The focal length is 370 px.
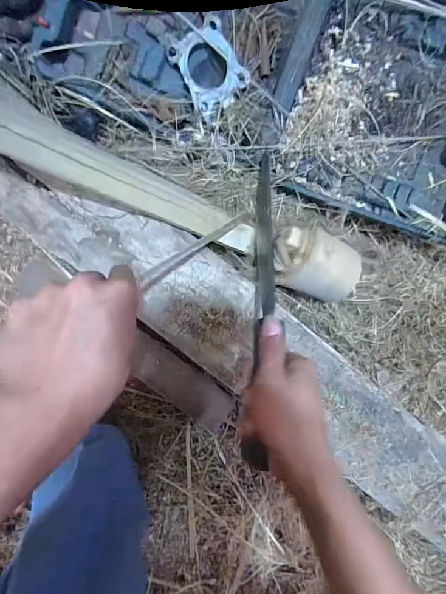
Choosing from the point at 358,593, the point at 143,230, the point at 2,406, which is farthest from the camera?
the point at 143,230

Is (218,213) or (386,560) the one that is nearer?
(386,560)

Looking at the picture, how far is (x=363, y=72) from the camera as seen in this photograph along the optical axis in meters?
0.503

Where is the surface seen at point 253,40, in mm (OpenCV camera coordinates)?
(40, -333, 480)

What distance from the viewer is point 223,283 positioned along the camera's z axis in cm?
42.9

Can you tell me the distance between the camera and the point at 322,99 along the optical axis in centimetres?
50.0

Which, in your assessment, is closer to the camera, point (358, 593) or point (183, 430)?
point (358, 593)

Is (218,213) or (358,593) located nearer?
(358,593)

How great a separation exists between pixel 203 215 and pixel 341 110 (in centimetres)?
25.7

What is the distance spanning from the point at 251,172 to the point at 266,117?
0.073 metres

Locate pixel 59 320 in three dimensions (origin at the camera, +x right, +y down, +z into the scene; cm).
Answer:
(-10.3, 1.5, 23.2)

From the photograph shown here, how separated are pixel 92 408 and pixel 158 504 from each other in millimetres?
334

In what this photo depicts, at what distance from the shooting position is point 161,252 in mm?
419

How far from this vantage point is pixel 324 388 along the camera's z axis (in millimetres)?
451

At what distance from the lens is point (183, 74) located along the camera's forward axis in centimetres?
44.4

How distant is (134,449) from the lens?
19.15 inches

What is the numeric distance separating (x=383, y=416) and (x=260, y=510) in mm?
201

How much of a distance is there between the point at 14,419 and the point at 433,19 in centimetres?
64.8

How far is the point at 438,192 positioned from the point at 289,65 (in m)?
0.263

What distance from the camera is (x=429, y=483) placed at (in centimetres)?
47.1

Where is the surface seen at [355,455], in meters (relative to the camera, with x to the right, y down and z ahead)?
(0.165, 0.198, 0.458)

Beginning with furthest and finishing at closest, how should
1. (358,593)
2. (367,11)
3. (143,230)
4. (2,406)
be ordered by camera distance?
(367,11), (143,230), (358,593), (2,406)

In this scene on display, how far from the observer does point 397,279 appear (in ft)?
1.762
